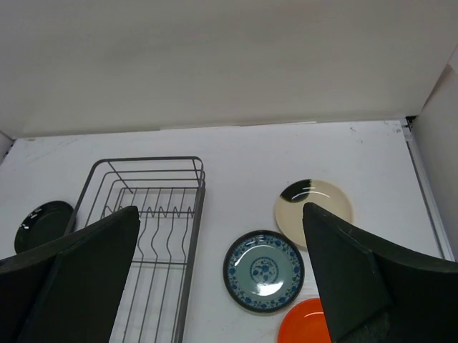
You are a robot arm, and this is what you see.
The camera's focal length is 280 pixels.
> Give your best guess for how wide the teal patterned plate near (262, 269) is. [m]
Approximately 0.149 m.
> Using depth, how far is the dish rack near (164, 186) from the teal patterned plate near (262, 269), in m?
Approximately 0.305 m.
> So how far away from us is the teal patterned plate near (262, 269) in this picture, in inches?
Approximately 21.1 in.
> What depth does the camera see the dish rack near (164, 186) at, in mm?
Approximately 682 mm.
